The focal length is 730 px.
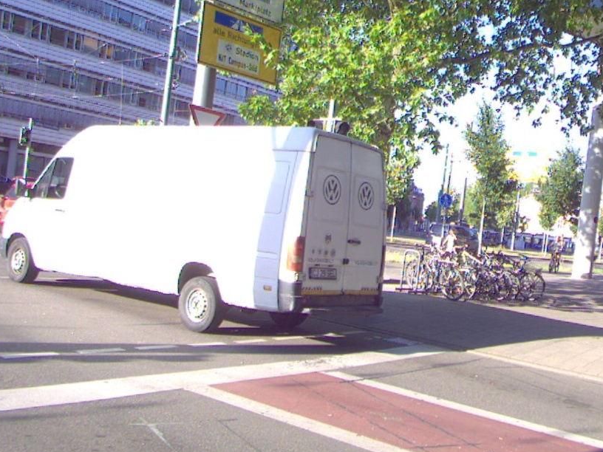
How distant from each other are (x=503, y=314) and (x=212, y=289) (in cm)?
688

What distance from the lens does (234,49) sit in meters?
15.4

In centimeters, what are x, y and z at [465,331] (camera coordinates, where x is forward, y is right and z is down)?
(1143, 263, 163)

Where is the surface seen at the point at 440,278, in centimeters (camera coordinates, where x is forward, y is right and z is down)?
(1546, 302, 110)

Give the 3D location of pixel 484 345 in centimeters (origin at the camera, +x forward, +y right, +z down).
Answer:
(1047, 270, 170)

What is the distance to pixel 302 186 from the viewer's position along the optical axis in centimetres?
856

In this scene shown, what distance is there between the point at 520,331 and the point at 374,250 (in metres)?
3.88

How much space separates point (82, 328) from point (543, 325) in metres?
8.03

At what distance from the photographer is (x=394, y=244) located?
978 cm

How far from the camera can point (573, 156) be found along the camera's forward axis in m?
43.2

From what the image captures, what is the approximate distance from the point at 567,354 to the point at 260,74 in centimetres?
892

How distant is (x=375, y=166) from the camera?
9400 mm

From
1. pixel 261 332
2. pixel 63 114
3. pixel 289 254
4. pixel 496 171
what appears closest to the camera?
pixel 289 254

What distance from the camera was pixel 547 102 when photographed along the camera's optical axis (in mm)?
17049

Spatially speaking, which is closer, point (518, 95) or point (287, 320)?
point (287, 320)

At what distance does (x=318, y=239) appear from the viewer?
336 inches

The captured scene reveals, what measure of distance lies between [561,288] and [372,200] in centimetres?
1672

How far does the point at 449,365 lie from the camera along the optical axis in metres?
8.80

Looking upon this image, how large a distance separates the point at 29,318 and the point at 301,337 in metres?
3.27

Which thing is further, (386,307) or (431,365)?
(386,307)

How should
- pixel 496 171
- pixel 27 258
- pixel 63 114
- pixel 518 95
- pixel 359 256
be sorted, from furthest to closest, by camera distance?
pixel 63 114
pixel 496 171
pixel 518 95
pixel 27 258
pixel 359 256

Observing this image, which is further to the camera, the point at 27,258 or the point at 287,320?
the point at 27,258

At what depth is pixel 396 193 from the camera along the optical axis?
9664mm
